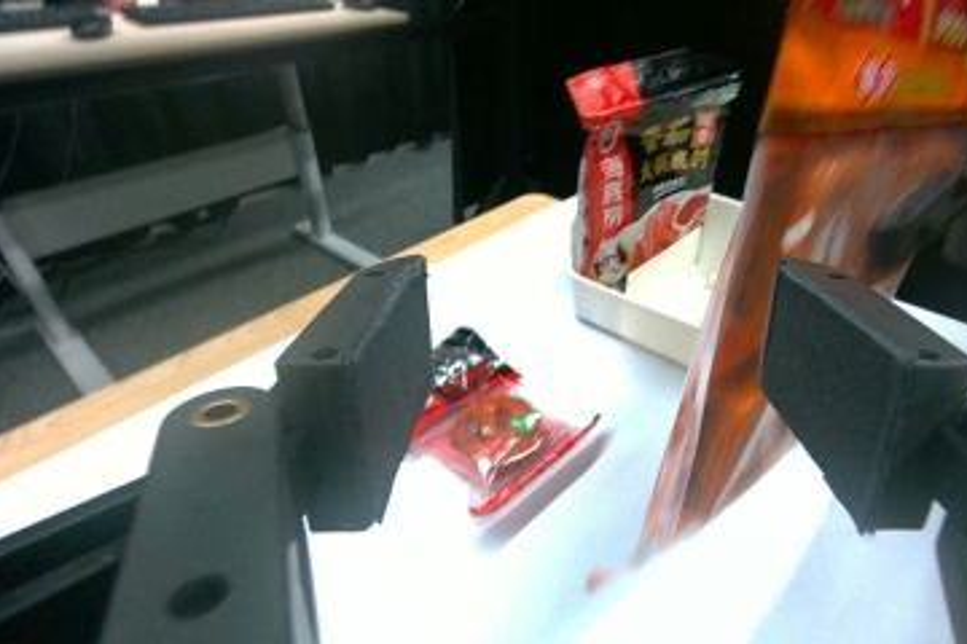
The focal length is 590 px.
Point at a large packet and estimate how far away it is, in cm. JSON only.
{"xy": [648, 100], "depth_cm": 42.1}
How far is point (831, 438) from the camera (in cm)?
9.0
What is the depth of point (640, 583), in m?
0.325
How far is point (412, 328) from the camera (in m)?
0.098
